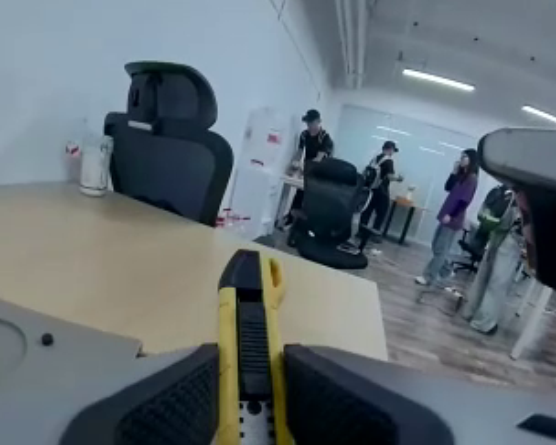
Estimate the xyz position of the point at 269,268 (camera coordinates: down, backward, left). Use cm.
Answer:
(2.2, -13.2, 0.4)

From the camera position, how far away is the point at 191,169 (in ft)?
2.278

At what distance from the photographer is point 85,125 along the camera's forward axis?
0.681 meters

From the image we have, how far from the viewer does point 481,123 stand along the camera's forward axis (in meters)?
4.238

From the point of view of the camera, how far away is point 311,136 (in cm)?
373.1

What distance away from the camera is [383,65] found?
178.42 inches

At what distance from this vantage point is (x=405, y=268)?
3.451 m

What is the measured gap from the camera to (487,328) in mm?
2088

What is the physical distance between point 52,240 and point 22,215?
0.145 meters

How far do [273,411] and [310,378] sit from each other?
2.4 centimetres

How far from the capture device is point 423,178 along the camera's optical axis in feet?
15.474

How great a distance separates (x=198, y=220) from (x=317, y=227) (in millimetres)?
1604

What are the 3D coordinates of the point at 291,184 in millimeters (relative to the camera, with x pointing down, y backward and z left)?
(-462, -3276, -169)

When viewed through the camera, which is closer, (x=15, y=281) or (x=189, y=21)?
(x=15, y=281)

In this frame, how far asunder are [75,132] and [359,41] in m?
3.681

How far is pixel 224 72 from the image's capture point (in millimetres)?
1497

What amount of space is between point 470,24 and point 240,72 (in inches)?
158.16

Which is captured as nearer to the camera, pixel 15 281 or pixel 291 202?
pixel 15 281

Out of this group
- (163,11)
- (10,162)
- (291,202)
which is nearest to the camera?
(10,162)

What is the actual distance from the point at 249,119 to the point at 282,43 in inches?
33.35

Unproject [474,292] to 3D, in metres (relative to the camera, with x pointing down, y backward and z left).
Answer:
(0.660, -2.304, -1.846)

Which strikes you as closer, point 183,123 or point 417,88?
point 183,123

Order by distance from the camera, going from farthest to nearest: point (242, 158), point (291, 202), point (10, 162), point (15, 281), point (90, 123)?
point (291, 202) > point (242, 158) > point (90, 123) > point (10, 162) > point (15, 281)
